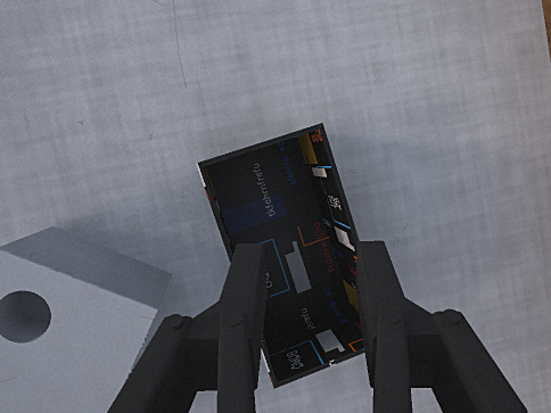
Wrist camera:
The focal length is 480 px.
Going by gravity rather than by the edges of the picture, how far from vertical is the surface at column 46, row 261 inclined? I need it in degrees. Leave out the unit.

2

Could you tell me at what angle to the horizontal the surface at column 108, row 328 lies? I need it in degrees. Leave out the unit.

0

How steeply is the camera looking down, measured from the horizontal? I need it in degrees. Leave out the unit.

81

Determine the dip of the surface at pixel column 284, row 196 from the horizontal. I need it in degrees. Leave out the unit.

0

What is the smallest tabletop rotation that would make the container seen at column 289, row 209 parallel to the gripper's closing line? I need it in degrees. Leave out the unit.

73

